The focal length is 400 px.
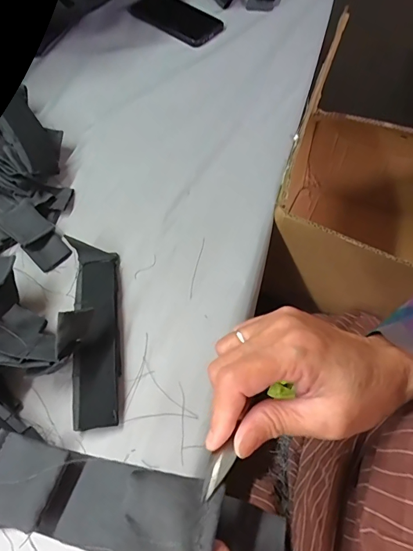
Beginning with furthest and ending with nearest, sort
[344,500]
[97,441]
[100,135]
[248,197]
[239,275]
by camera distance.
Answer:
[100,135], [248,197], [239,275], [97,441], [344,500]

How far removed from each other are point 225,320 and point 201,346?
0.125 ft

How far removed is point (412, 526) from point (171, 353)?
272 mm

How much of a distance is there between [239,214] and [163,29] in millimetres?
409

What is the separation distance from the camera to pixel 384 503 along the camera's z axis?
20.9 centimetres

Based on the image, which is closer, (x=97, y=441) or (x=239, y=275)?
(x=97, y=441)

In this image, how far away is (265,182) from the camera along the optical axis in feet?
1.702

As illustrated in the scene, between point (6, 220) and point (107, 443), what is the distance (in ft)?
0.931

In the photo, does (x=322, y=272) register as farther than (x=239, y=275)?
Yes

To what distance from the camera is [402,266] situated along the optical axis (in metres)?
0.453

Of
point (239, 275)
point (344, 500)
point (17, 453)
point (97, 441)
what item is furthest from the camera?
point (239, 275)

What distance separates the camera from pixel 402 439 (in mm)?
216

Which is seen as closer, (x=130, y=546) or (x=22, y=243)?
(x=130, y=546)

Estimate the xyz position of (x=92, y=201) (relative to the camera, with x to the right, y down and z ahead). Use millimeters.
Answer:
(-150, -96, 516)

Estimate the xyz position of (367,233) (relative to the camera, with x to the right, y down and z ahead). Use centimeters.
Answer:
(45.1, -11.8, 113.0)

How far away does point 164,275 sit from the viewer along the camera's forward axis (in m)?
0.463

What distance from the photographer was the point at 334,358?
0.697 ft

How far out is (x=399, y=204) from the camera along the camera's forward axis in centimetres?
100.5

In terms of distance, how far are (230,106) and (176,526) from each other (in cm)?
51.2

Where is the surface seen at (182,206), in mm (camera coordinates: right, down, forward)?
(-31, -88, 509)

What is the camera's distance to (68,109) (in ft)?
1.895

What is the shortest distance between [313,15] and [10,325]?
2.132ft

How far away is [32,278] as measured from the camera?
0.463 m
